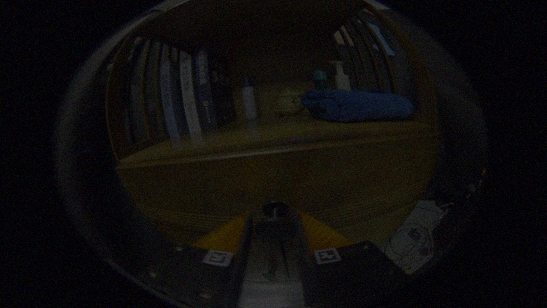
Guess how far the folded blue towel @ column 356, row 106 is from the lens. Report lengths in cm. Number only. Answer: 16.7
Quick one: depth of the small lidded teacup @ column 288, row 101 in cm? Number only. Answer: 35.4
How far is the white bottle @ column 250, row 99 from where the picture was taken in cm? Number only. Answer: 36.7
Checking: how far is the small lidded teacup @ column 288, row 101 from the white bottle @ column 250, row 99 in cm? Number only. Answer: 10.3
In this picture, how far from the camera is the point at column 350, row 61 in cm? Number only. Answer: 33.7
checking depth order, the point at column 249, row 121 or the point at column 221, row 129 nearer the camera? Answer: point at column 221, row 129
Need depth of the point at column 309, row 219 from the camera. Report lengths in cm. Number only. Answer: 12.1
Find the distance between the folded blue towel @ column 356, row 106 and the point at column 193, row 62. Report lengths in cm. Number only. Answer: 38.7
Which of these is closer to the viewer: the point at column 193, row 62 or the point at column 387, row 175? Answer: point at column 387, row 175
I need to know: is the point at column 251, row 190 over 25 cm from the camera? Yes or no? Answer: No
